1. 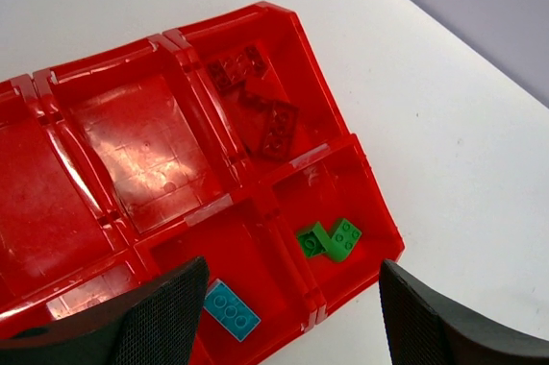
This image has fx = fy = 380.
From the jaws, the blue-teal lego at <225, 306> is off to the left as seen in the photo.
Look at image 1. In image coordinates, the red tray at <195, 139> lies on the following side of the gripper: left.
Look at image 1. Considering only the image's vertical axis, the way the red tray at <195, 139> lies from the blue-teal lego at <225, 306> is up.
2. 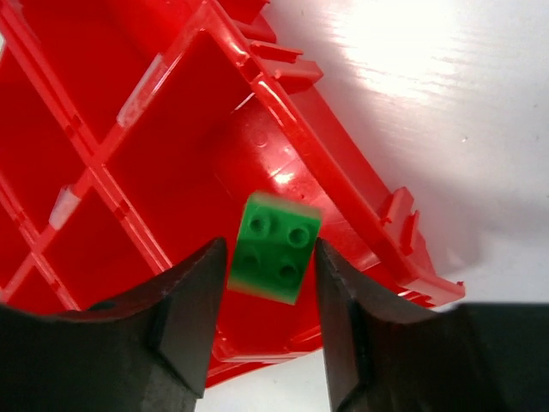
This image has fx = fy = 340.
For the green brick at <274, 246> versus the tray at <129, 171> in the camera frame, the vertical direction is down.
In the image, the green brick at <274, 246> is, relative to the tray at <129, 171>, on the right.
